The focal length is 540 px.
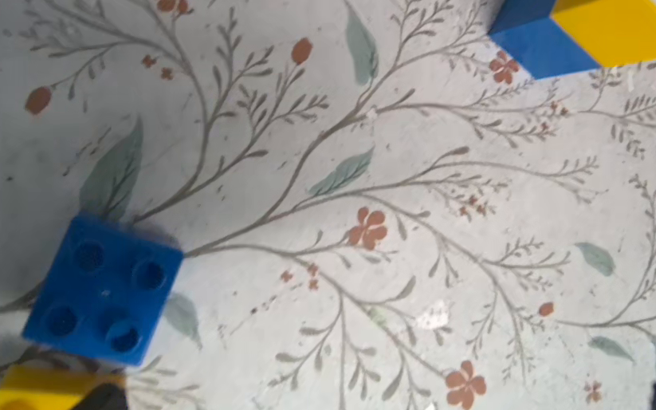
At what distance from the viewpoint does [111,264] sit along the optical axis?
16.1 centimetres

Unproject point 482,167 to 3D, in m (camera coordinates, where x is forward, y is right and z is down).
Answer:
(0.219, 0.065, -0.015)

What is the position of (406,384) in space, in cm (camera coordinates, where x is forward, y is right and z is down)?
(21.6, 3.1, 6.2)

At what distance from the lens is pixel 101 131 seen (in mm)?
173

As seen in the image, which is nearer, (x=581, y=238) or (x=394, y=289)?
(x=394, y=289)

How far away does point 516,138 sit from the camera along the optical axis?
8.84 inches

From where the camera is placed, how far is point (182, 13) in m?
0.18

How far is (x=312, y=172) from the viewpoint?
0.20 meters

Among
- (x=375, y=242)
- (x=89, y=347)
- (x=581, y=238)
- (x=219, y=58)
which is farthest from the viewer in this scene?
(x=581, y=238)

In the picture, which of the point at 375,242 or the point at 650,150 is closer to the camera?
the point at 375,242

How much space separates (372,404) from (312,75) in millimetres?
116

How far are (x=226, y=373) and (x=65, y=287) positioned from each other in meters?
0.06

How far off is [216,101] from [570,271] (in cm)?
16.8

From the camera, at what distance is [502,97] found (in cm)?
22.0

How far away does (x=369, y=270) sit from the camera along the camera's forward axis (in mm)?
207

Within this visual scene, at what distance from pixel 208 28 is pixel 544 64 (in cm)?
13.4

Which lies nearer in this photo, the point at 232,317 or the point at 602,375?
the point at 232,317

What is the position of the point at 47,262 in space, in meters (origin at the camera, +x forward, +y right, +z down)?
(0.173, -0.082, 0.014)

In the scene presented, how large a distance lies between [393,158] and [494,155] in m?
0.05

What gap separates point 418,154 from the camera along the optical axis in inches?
8.24

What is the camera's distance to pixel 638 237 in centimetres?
25.1

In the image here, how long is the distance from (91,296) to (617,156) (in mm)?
224

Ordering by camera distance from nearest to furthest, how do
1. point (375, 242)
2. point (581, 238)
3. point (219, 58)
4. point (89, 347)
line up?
point (89, 347)
point (219, 58)
point (375, 242)
point (581, 238)
